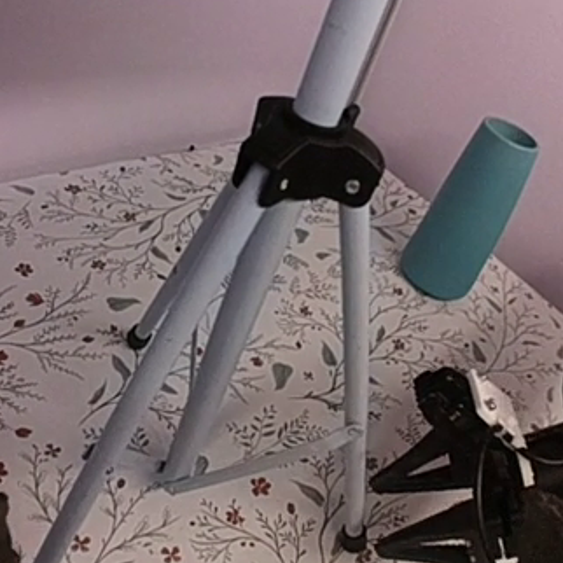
- If the robot must leave behind whichever item appears nearer the top of the photo, which of the tripod feet @ 352,544 or the tripod leg @ 256,270 does it take?
A: the tripod leg
B: the tripod feet
- B
- Horizontally in the camera view, the space between the tripod feet @ 352,544 and the tripod leg @ 256,270 lies on which side of the tripod leg @ 256,270, right or left?
A: right
B: left
- A
- After turning the picture upside down, would the tripod feet @ 352,544 end up nearer the bottom edge than the tripod leg @ 256,270?
A: yes
B: no
- B
- If both were the same real size, which would look bigger in the photo: the tripod feet @ 352,544 or the tripod leg @ 256,270?
A: the tripod leg
B: the tripod feet
- A
- If this photo were turned upside down, would the tripod leg @ 256,270 show up to the right or left of the tripod feet @ 352,544?
A: right
B: left
- A
- Making a collage where they overlap and the real depth order is kept, which of the tripod feet @ 352,544 or the tripod leg @ 256,270 goes in front?
A: the tripod leg
B: the tripod feet
- A
